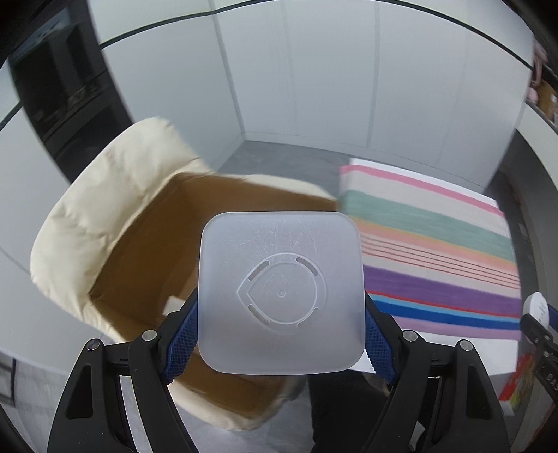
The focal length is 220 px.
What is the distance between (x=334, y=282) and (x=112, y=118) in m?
0.952

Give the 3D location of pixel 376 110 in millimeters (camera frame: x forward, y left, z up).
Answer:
(991, -537, 651)

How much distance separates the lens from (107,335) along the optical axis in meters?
0.295

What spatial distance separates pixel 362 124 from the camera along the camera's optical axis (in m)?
1.107

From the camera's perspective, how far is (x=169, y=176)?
0.476 metres

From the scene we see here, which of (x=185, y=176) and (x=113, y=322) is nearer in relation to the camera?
(x=113, y=322)

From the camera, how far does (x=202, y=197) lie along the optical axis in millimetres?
388

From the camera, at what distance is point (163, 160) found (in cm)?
44.8

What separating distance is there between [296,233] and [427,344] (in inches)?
3.08

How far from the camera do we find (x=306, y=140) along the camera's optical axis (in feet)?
4.462

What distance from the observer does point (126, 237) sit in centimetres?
28.6

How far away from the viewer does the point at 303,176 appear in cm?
123.3

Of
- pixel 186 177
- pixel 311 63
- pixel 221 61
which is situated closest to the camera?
pixel 186 177

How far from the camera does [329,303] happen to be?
0.092 meters

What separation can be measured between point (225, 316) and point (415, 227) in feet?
1.590

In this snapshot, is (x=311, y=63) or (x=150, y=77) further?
(x=311, y=63)

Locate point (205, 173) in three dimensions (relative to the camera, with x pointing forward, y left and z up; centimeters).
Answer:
(33.8, 12.1, 8.8)

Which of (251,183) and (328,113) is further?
(328,113)

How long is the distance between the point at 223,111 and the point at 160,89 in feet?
1.719

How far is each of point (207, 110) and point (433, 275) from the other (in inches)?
51.19

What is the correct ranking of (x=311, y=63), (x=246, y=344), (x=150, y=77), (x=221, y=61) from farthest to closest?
1. (x=221, y=61)
2. (x=311, y=63)
3. (x=150, y=77)
4. (x=246, y=344)

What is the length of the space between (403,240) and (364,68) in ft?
3.110

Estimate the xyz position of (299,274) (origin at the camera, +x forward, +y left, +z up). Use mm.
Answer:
(97, -9, -22)
